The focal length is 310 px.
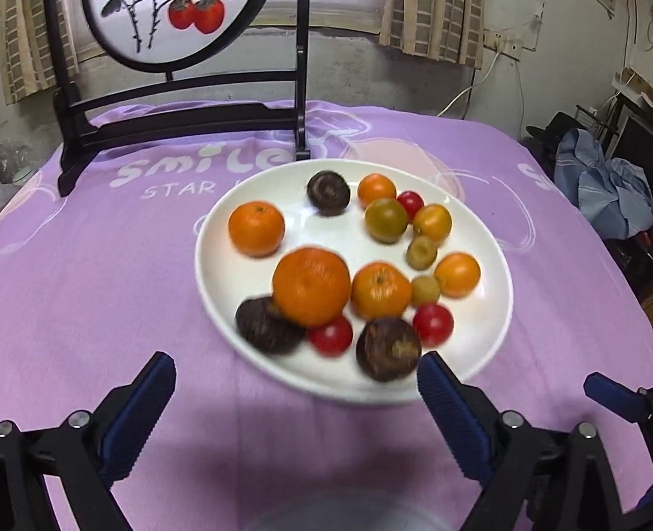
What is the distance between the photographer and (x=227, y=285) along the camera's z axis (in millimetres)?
209

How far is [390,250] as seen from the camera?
27.1 cm

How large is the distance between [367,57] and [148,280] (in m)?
0.972

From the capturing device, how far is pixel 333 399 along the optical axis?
180 millimetres

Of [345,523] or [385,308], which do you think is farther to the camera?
[385,308]

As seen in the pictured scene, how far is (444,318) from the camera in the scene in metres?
0.195

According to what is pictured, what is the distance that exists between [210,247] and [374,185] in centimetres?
16.4

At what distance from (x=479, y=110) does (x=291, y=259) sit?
117.2 centimetres

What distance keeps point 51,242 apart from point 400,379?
36.7 centimetres

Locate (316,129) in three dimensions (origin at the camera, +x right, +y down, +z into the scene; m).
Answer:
(-0.011, -0.205, 0.432)

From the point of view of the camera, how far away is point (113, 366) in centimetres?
17.1

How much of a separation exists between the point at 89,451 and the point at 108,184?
37.9 centimetres

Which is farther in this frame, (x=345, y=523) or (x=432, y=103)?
(x=432, y=103)

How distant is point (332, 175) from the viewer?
0.283 meters

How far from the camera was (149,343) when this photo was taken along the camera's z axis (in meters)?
0.189

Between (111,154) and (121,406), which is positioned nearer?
(121,406)

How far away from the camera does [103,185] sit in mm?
312

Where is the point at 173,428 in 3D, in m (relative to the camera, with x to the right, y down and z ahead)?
(-0.092, 0.102, 0.153)

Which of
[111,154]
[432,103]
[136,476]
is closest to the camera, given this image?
[136,476]

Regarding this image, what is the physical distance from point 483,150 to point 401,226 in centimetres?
30.5

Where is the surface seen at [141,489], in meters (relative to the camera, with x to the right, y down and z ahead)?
(-0.106, 0.135, 0.121)

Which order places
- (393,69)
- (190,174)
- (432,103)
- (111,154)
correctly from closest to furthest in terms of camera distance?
(190,174), (111,154), (393,69), (432,103)

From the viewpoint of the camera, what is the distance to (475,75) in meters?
0.870
